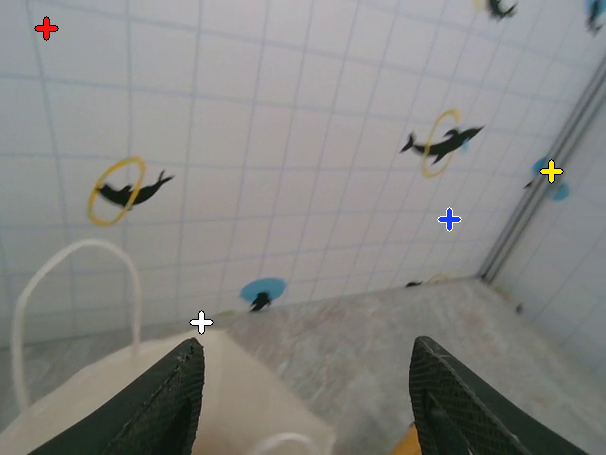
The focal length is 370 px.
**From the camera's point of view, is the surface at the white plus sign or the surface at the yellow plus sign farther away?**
The surface at the yellow plus sign.

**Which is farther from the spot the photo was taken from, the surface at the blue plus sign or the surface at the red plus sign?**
The surface at the blue plus sign.

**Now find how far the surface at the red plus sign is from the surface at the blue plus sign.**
75.1 centimeters.

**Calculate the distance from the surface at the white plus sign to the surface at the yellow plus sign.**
80.8 centimeters.

